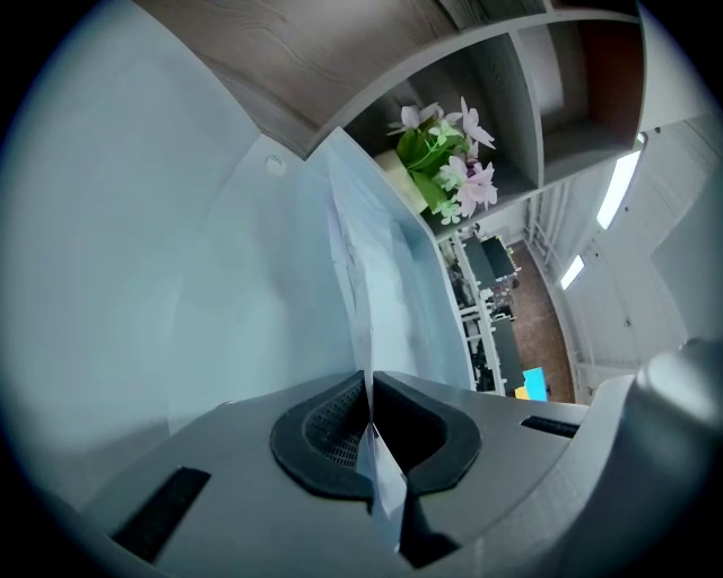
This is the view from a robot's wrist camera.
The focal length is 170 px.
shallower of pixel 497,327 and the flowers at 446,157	flowers at 446,157
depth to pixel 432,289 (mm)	231
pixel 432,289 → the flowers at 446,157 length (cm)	18
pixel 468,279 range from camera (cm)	214
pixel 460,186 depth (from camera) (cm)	17
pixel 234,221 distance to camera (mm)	91
